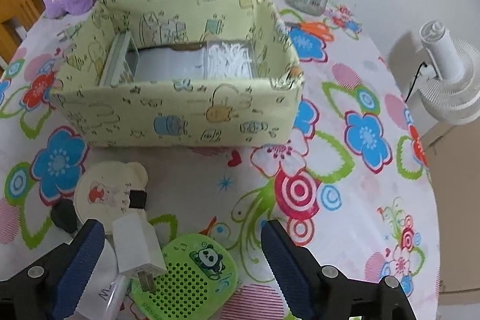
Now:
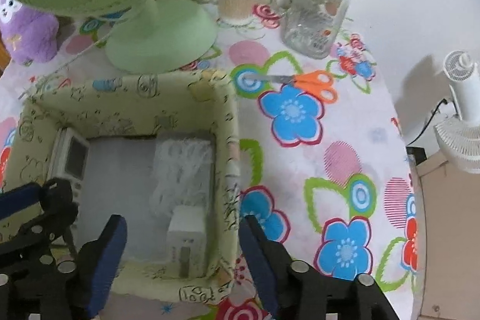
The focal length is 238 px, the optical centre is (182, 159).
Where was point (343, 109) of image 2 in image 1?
[340, 46]
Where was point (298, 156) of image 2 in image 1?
[313, 67]
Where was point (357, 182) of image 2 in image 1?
[361, 90]
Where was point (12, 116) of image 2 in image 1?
[46, 52]
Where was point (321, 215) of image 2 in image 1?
[340, 106]
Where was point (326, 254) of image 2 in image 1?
[352, 135]
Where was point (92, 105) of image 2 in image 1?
[159, 6]
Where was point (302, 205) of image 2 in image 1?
[324, 97]
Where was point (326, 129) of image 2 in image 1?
[329, 55]
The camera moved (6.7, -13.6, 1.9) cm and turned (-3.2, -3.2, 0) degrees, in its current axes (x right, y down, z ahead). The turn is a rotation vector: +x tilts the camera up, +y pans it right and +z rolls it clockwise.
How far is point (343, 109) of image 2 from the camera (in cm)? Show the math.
In image 1: (340, 46)
Lens distortion: too large to triangulate
Depth by eye ~ 24.6 cm
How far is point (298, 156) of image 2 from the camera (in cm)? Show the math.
In image 1: (313, 67)
Lens distortion: too large to triangulate
Depth by eye ~ 23.5 cm
